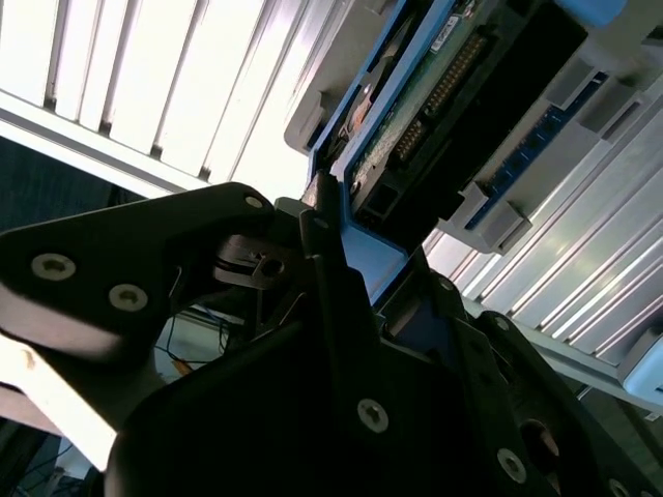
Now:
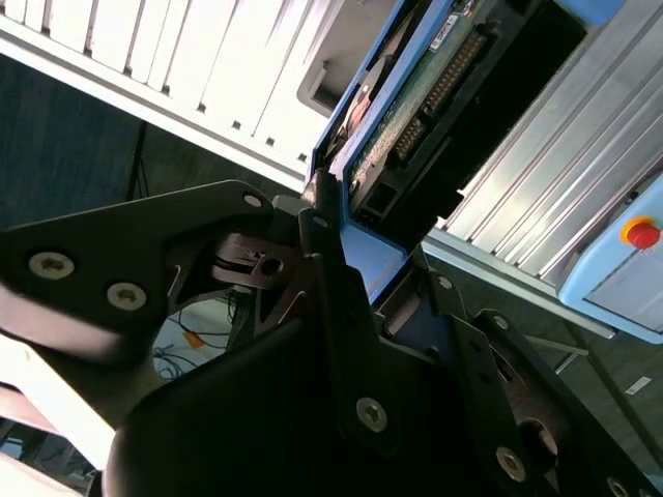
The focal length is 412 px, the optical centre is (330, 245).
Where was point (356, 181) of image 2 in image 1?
moved
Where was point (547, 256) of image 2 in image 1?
[609, 330]
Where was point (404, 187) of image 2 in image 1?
moved
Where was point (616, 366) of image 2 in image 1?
hidden
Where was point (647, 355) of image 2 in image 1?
out of view
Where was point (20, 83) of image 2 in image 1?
out of view
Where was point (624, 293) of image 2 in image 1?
out of view
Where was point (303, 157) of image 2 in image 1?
hidden
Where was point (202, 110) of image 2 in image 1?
[156, 156]
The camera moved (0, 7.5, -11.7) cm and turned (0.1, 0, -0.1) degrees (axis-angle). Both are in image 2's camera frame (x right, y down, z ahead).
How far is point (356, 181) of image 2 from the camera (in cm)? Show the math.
In image 1: it moved, so can't triangulate
Depth ≈ 14.6 cm
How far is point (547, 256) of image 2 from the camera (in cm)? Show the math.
In image 1: (609, 330)
Lens distortion: small
With the camera's turn undone = (609, 330) rotated by (-0.1, 0, 0.1) degrees = (609, 331)
Shift in y = 331 − 256 = 75 px
Pixels from centre = 331 − 245 = 86 px
Depth = (focal length × move down − pixels from centre × move ahead) / shift = (412 × 7.5 − 86 × (-11.7)) / 75 = (3090 − (-1006.2)) / 75 = 4096.2 / 75 = 54.6 cm
